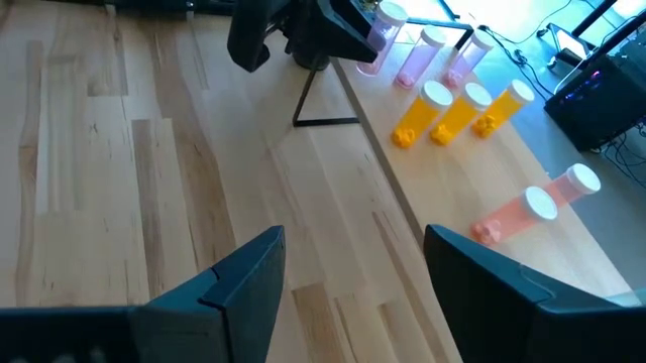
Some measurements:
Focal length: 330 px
Straight-line distance from the fingertips of the gripper to the white round cap near (581, 176): greater than 10 cm?
Answer:
Yes
Is the gripper positioned left of the pink bottle near (530, 210)?
Answer:
Yes
